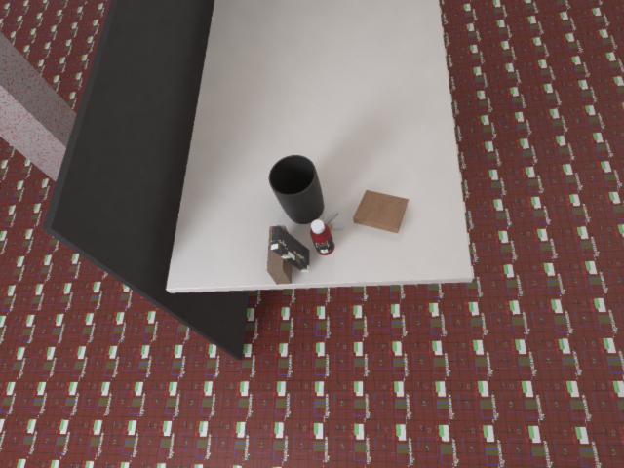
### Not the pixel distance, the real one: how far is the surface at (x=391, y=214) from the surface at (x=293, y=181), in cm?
About 27.0cm

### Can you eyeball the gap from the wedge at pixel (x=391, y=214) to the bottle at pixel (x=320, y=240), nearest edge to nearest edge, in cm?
About 7.4cm

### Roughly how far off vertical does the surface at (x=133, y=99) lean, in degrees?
About 0 deg

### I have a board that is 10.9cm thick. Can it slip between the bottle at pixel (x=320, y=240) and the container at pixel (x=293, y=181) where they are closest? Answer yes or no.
No

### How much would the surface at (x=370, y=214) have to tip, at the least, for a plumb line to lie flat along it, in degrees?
About 74 deg

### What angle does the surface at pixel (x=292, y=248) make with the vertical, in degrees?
About 17 deg

